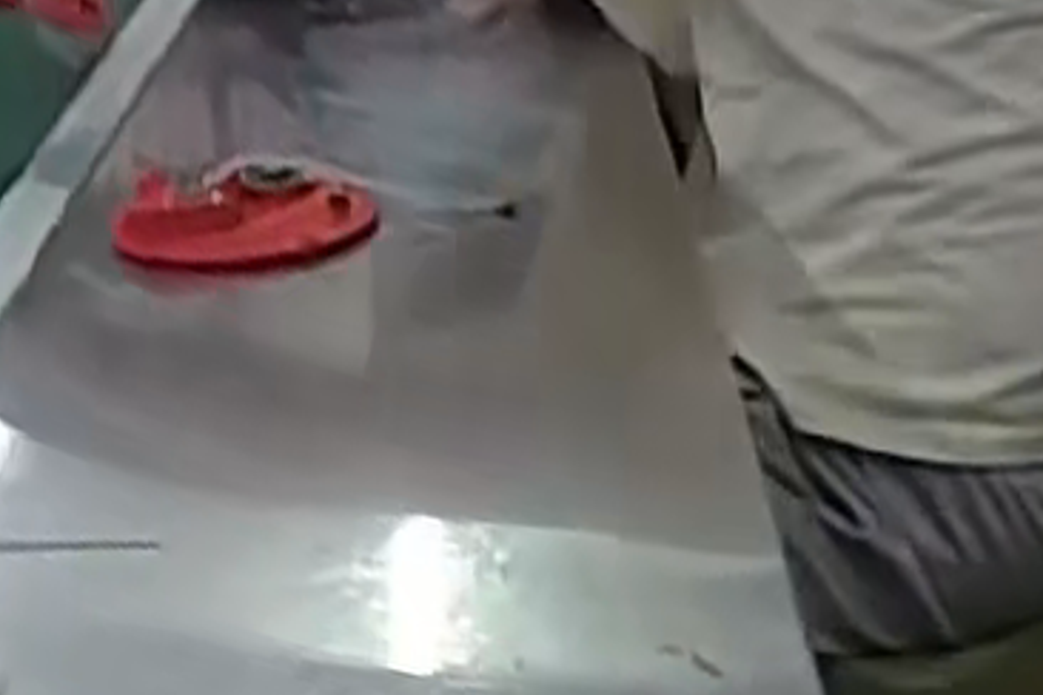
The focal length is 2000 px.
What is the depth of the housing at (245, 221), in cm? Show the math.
Edge pixels: (113, 221), (378, 221)
Real span ≈ 12.7 cm
Apparent span = 378 - 113 = 265 px
Distance from the camera = focal length × real span / apparent span = 2000 × 12.7 / 265 = 95.8 cm
